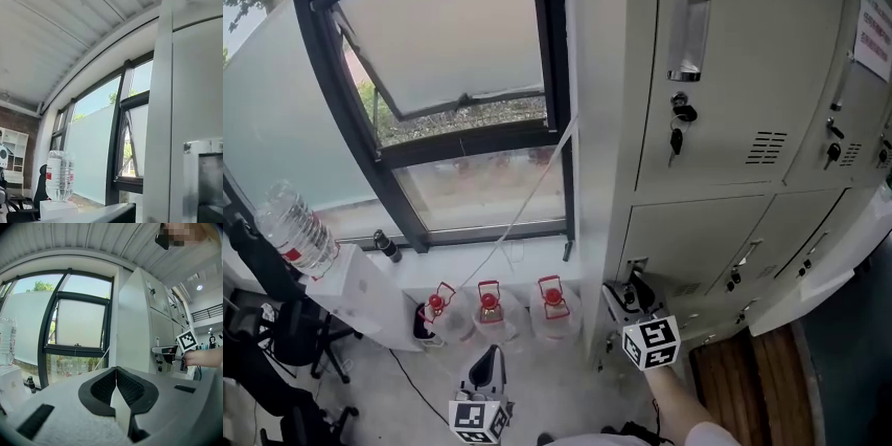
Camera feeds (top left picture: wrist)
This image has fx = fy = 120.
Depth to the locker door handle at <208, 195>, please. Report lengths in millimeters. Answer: 56 mm
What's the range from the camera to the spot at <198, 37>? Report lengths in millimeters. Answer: 128 mm
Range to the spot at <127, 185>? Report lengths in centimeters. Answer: 95.3 cm
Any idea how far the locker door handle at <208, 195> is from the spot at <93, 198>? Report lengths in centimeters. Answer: 173.2 cm
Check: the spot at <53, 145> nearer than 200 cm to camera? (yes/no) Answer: no
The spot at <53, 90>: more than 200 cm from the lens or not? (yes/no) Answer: yes
